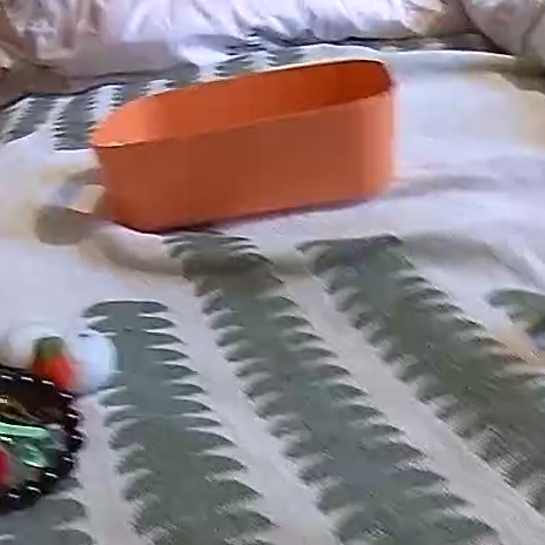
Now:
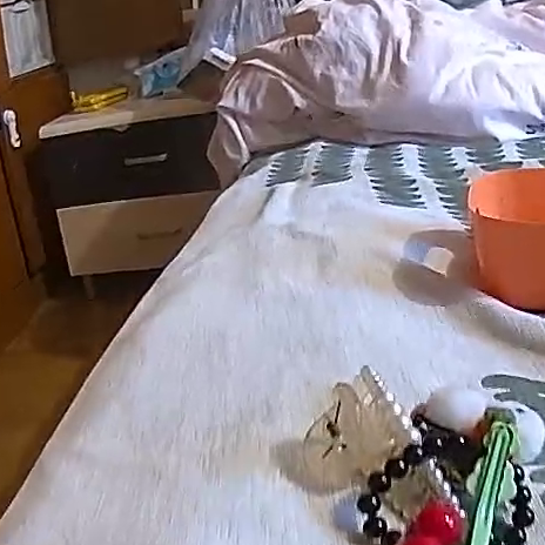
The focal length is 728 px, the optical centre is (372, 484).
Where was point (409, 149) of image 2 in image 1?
[107, 91]
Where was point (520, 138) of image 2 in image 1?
[220, 60]
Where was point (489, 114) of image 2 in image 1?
[184, 42]
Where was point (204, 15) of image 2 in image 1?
out of view
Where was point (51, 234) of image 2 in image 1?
out of view
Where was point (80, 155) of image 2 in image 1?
out of view
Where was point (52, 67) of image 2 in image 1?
out of view
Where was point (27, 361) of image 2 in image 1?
out of view
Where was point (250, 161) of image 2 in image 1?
out of view
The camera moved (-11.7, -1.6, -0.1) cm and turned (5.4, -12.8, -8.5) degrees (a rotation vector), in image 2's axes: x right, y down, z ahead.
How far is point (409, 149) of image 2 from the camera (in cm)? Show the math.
Same point in image 1: (107, 91)
Lens distortion: too large to triangulate
Depth ~ 81.2 cm
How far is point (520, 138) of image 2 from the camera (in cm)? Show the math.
Same point in image 1: (220, 60)
Lens distortion: too large to triangulate
Depth ~ 81.7 cm
